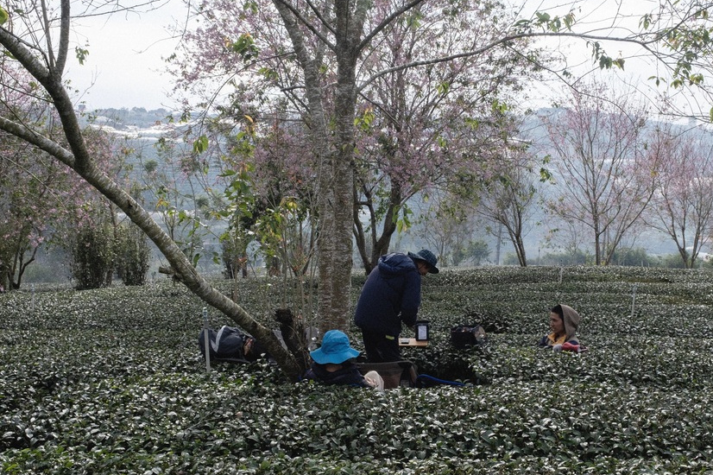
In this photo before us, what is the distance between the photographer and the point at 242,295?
1196 cm

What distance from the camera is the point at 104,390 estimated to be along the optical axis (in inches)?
198

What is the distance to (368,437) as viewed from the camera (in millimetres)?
3888

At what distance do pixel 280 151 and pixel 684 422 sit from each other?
6146mm

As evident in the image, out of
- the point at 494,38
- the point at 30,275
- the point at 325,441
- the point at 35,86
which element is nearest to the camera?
the point at 325,441

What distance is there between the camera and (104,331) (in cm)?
880

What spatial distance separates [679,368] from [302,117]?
23.5 ft

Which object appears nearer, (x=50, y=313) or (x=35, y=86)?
(x=35, y=86)

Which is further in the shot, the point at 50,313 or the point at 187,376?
the point at 50,313

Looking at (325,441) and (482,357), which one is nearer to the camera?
(325,441)

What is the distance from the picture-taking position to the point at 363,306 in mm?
6368

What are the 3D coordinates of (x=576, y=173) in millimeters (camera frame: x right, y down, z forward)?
(8370, -2449, 25023)

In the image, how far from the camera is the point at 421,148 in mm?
14660

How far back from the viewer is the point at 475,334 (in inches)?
268

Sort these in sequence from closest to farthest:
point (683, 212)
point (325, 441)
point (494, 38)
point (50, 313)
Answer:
point (325, 441) < point (50, 313) < point (494, 38) < point (683, 212)

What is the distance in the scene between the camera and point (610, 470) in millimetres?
3248

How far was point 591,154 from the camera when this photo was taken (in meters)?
23.7

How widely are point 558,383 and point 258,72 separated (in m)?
4.72

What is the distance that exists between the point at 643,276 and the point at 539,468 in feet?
56.8

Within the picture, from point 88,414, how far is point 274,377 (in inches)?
65.5

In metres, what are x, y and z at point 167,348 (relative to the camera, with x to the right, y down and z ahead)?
(-1.98, 1.17, 7.07)

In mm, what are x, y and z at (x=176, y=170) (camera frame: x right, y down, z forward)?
(-3099, -1150, 11734)

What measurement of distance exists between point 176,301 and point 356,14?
7786mm
